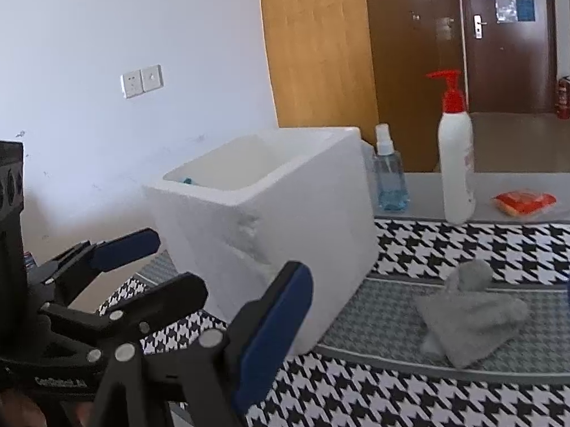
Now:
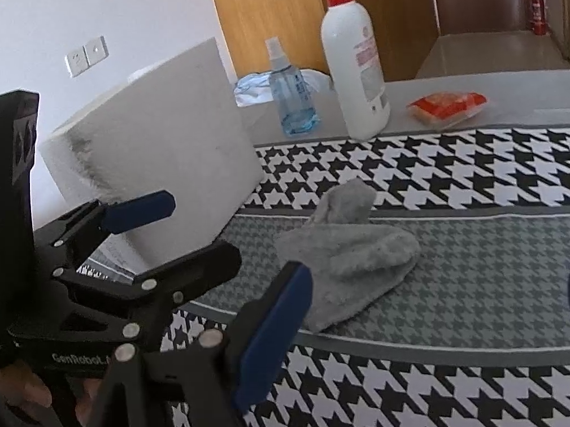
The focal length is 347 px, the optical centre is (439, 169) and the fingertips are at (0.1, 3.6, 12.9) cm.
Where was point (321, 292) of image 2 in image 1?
[463, 339]
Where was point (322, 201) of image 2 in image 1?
[450, 274]
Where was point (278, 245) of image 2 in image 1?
[421, 306]
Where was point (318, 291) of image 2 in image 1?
[461, 339]
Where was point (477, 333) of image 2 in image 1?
out of view
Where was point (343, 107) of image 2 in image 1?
[445, 197]
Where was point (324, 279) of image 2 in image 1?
[464, 331]
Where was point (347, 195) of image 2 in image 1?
[475, 271]
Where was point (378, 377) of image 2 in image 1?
[511, 395]
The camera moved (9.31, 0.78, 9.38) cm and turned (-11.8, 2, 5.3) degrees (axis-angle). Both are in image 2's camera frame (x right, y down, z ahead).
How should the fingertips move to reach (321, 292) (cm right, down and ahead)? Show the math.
Match in image 1: (463, 339)
Lens distortion: too large to triangulate
Depth ≈ 19.5 cm
Right of the camera ≈ -7.3 cm
Down from the camera ≈ 7.5 cm
From the fingertips = (right, down, depth) - fingertips = (-7.3, 7.5, 19.5) - (0.1, 3.6, 12.9) = (-7.4, 3.9, 6.6) cm
Is that point where the fingertips would close? no
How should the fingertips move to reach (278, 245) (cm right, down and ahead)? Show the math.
Match in image 1: (421, 306)
Lens distortion: too large to triangulate
Depth ≈ 21.3 cm
Right of the camera ≈ -10.9 cm
Down from the camera ≈ 5.1 cm
From the fingertips = (right, down, depth) - fingertips = (-10.9, 5.1, 21.3) - (0.1, 3.6, 12.9) = (-11.0, 1.5, 8.4) cm
Is that point where the fingertips would close? no
